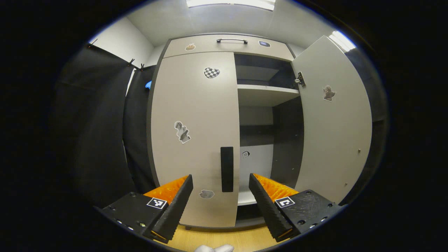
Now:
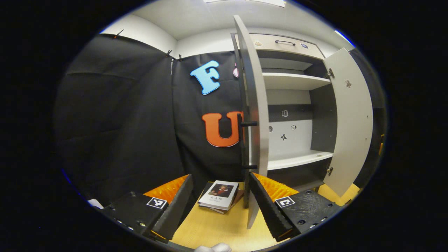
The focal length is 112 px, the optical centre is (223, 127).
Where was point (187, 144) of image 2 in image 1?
[134, 159]
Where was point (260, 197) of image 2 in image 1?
on the gripper
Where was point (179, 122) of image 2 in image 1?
[127, 134]
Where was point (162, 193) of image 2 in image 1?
on the gripper
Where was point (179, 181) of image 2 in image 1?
on the gripper
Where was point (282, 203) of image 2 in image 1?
on the gripper
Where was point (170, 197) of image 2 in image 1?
on the gripper
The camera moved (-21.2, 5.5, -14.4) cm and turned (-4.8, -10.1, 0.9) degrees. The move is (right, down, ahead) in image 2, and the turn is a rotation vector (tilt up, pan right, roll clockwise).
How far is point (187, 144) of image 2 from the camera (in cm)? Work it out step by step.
Same point in image 1: (134, 159)
Lens distortion: too large to triangulate
Depth by eye ≈ 80.9 cm
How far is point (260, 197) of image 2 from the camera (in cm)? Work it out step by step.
Same point in image 1: it moves with the camera, so can't triangulate
Depth by eye ≈ 9.4 cm
